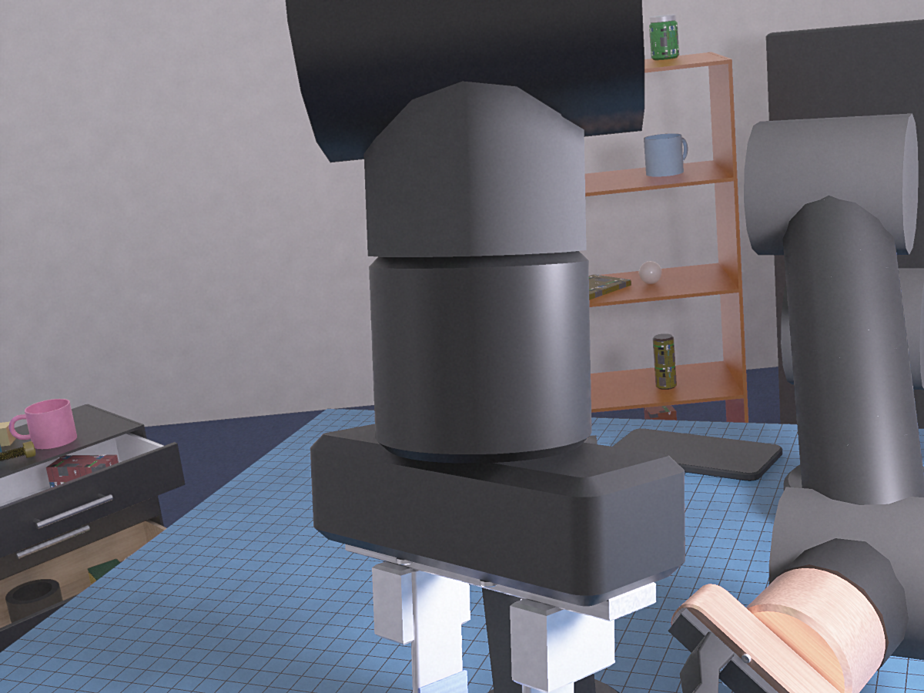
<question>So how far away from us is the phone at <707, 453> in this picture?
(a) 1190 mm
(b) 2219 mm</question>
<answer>a</answer>
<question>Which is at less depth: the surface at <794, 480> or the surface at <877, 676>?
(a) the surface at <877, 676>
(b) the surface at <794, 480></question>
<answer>a</answer>
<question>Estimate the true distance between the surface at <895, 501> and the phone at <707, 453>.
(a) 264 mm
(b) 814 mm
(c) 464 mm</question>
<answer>c</answer>
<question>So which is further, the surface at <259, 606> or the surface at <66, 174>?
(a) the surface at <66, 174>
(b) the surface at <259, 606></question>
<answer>a</answer>
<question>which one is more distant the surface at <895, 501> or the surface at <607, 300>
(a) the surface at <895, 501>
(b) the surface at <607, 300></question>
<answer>b</answer>
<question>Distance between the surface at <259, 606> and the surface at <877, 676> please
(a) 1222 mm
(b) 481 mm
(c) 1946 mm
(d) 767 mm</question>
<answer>b</answer>
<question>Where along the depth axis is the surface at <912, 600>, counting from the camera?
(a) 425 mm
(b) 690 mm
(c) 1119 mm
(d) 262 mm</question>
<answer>b</answer>
